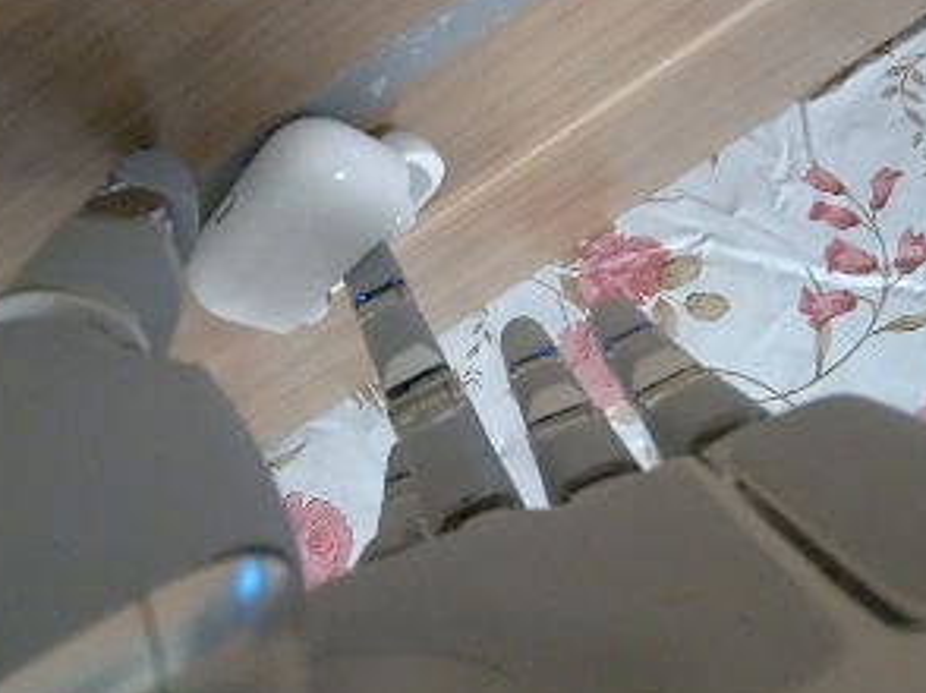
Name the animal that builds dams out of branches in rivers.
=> The beaver
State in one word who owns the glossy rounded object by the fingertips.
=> Unknown
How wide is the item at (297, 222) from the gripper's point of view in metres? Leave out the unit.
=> 0.033
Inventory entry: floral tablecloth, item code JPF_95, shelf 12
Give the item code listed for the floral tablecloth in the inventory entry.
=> The item code listed for the floral tablecloth is JPF_95.
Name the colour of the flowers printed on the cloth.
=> The flowers on the cloth are pink.
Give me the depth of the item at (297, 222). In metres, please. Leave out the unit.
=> 0.160
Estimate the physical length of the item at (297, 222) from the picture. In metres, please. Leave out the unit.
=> 0.058
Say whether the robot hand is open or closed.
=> The hand is partly closed, with its thumb and one finger at the sides of an object.
